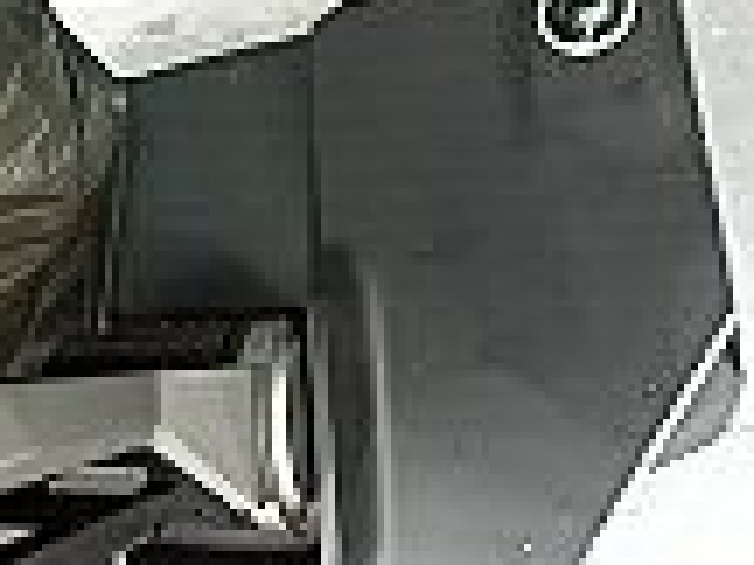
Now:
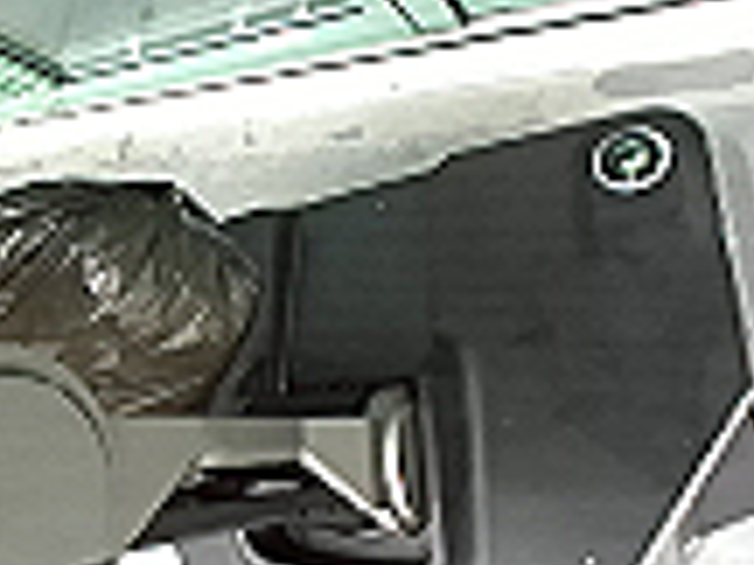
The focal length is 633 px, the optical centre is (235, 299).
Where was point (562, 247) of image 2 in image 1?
[492, 127]
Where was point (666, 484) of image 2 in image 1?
[628, 437]
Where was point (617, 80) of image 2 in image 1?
out of view
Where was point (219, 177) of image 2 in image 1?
out of view
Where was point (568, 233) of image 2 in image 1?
[501, 109]
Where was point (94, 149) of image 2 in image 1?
out of view
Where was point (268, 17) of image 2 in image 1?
out of view
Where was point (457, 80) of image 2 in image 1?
out of view
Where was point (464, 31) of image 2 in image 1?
out of view
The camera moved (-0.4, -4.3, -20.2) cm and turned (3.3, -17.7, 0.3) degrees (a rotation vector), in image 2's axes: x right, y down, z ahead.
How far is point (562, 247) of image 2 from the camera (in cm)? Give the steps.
Match in image 1: (492, 127)
Lens distortion: small
Without the rotation = (492, 127) rotated by (-3.3, 17.7, -0.3) degrees = (754, 133)
Parallax in x = 754 − 562 = 192 px
Pixels from centre = 754 − 235 = 519 px
Depth = (focal length × move right − pixels from centre × move ahead) ÷ parallax = (633 × (-0.4) − 519 × (-20.2)) ÷ 192 = (-253.2 − (-10483.8)) ÷ 192 = 10230.6 ÷ 192 = 53.3 cm
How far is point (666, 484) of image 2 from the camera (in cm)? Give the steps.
Match in image 1: (628, 437)
Lens distortion: small
Without the rotation = (628, 437) rotated by (-3.3, 17.7, -0.3) degrees = (990, 523)
Parallax in x = 990 − 666 = 324 px
Pixels from centre = 990 − 235 = 755 px
Depth = (focal length × move right − pixels from centre × move ahead) ÷ parallax = (633 × (-0.4) − 755 × (-20.2)) ÷ 324 = (-253.2 − (-15251)) ÷ 324 = 14997.8 ÷ 324 = 46.3 cm
